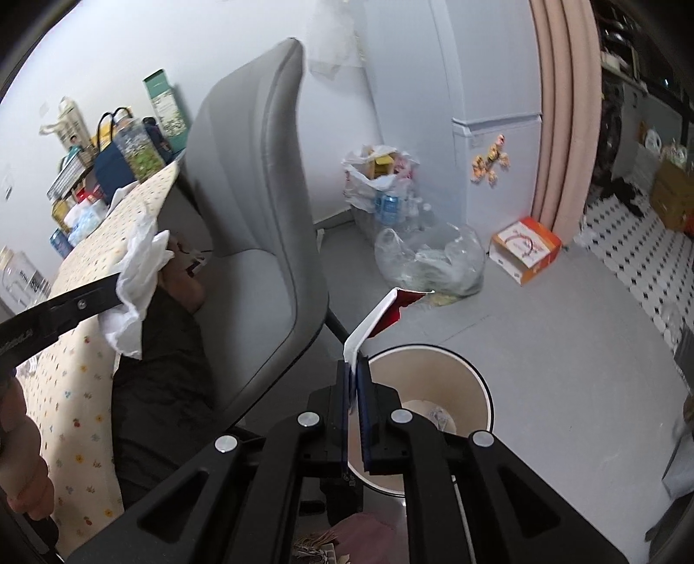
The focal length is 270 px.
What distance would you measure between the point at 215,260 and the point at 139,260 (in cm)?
62.0

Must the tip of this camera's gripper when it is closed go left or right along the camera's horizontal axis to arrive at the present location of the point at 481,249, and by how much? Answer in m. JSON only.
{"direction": "right", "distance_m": 0.394}

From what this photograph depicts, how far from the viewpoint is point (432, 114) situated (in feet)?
2.13

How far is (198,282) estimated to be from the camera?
65.5 cm

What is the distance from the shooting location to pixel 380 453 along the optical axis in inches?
2.60

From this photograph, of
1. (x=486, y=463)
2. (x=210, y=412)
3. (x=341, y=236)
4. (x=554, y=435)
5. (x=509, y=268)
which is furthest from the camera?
(x=341, y=236)

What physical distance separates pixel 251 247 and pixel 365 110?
0.80 meters

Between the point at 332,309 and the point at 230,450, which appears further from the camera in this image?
the point at 332,309

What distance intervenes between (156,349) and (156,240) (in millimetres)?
238

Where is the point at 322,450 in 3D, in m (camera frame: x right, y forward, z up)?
(-0.007, 0.067, -0.044)

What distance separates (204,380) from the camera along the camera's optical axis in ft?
1.19

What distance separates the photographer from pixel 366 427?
0.250 ft

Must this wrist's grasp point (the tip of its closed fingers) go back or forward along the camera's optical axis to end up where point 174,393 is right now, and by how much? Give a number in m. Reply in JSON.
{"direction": "forward", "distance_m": 0.130}

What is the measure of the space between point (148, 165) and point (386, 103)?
85.0 cm

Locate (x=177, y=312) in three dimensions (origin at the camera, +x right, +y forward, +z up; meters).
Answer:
(-0.331, 0.445, -0.029)

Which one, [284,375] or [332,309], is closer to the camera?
[284,375]

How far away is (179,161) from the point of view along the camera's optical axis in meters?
0.56

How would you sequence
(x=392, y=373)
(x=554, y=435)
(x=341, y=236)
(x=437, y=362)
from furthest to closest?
(x=341, y=236) > (x=554, y=435) > (x=392, y=373) > (x=437, y=362)

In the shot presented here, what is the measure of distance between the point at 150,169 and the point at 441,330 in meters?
1.00

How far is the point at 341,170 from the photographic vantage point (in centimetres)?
112.8

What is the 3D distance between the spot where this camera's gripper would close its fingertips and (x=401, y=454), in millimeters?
66

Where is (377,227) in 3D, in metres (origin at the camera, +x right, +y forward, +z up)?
(0.118, 0.998, 0.268)

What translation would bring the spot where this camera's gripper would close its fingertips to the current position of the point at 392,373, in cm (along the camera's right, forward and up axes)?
(8.1, 33.4, -10.0)

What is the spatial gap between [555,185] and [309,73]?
1.05 meters

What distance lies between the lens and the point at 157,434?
0.18 metres

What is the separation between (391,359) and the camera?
16.99 inches
